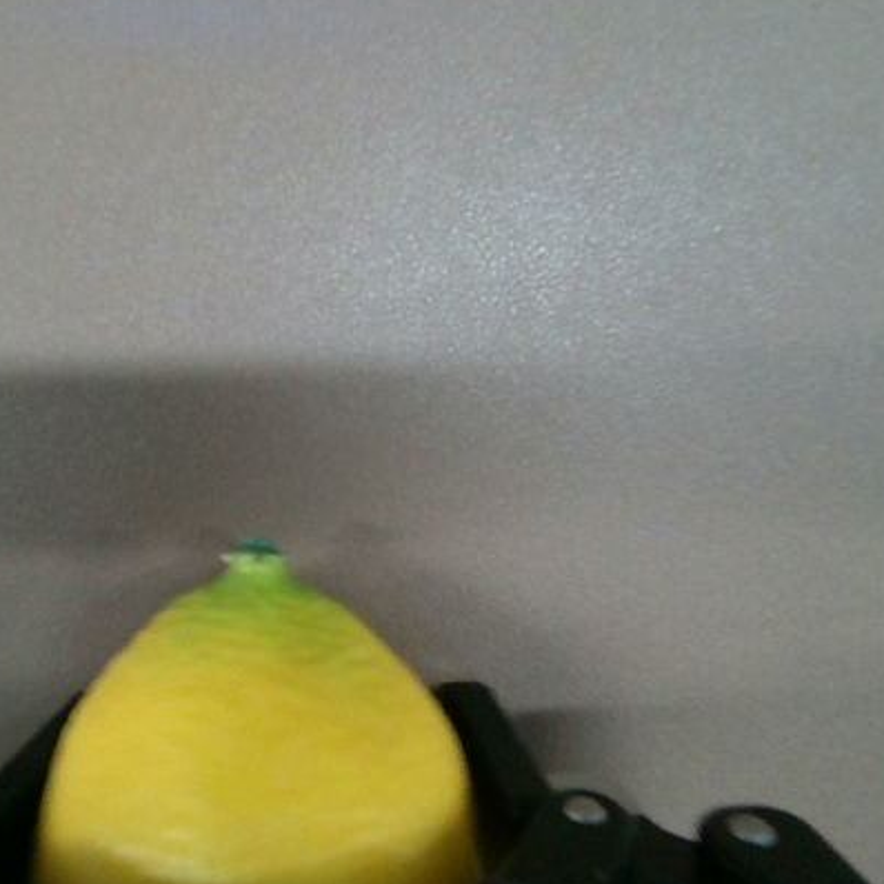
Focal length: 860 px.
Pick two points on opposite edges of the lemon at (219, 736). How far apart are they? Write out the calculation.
Real size ≈ 5.2 cm
Opposite edges: (63, 736), (454, 736)
Size in the image = 454 - 63 = 391 px
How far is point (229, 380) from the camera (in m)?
0.146
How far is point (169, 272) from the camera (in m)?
0.145
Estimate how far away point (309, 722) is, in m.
0.108
